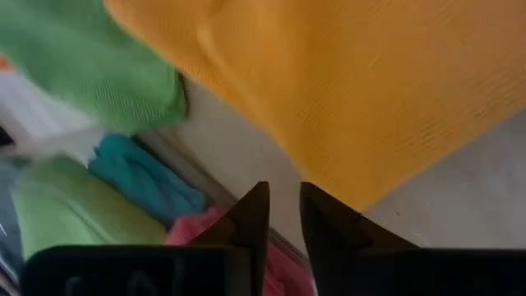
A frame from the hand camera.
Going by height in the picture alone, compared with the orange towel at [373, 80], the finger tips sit lower.
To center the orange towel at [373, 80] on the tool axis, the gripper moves 32 mm right and 45 mm up.
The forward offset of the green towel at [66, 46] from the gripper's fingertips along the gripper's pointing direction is 80 mm.
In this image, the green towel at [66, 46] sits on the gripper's left.
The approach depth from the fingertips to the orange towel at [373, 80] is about 10 mm.
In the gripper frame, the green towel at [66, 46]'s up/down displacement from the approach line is 60 mm up.
